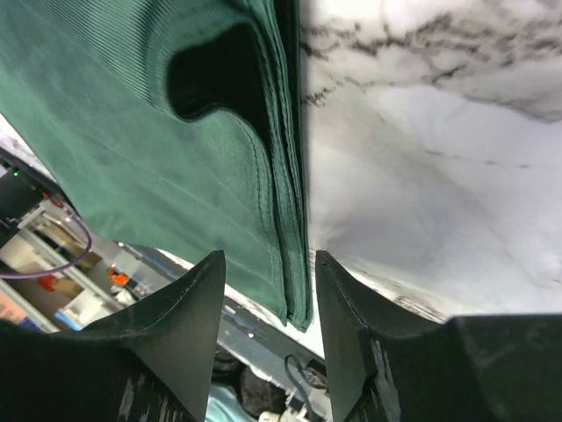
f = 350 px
1. Please report the distance between the lens and the spot at pixel (245,157). I need it in millimeters.
125
2. Do you think the spot at pixel (466,273) or the spot at pixel (169,155) is closer to the camera?
spot at pixel (466,273)
3. Looking at this photo, what's the depth of the spot at pixel (506,208), in millimeters?
82
4. Depth to the spot at pixel (125,402), please. I need it in millimeters.
62
5. Looking at this photo, what's the depth of the spot at pixel (522,160), in millimeters?
71
